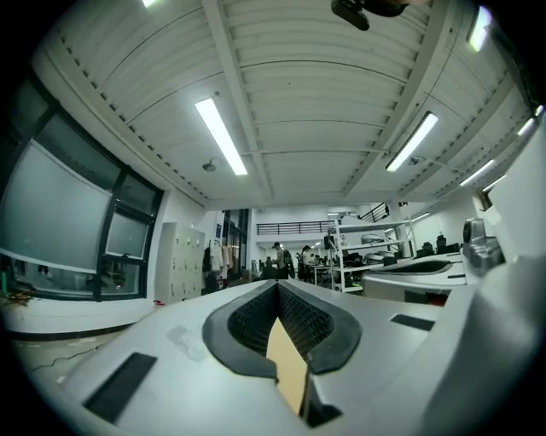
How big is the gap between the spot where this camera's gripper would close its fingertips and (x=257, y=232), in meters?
5.683

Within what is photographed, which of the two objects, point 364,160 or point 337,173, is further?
point 337,173

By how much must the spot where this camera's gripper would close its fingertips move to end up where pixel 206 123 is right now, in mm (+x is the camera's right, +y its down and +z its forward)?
(-705, -999, 925)

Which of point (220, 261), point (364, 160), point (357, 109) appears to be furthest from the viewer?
point (220, 261)

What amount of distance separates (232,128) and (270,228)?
4558mm

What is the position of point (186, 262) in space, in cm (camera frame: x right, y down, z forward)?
(-165.9, 83.0, 203.4)

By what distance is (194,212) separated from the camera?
2.900 metres

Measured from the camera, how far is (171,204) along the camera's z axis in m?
2.192

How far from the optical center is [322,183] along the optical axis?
273.4 cm

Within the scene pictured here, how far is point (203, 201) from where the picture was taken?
315.9 cm

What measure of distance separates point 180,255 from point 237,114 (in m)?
2.340

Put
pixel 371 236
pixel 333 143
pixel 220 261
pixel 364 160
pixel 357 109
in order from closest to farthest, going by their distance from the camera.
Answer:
pixel 357 109
pixel 333 143
pixel 364 160
pixel 371 236
pixel 220 261

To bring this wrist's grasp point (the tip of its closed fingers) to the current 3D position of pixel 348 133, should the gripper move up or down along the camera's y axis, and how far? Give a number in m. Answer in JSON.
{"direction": "up", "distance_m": 1.253}

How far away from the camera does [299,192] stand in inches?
121.10

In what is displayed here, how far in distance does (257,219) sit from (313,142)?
14.545ft

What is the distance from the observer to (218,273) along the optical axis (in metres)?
3.274

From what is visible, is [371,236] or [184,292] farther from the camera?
[371,236]

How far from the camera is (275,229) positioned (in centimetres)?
566.0

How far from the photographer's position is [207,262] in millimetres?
3013

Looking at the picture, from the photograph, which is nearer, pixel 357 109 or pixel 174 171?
pixel 357 109

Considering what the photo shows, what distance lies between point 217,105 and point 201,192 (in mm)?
2315

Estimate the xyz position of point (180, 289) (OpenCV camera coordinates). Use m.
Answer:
(-1.669, 1.244, 1.776)

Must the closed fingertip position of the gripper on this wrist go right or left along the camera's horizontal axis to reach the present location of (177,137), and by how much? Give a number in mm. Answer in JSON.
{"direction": "left", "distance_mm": 1467}

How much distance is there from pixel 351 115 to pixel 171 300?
12.248 ft

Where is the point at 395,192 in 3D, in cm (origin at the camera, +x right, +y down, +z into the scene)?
(335.6, -73.3, 285.6)

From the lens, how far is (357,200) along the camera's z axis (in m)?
2.978

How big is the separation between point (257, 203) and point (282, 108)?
2.231m
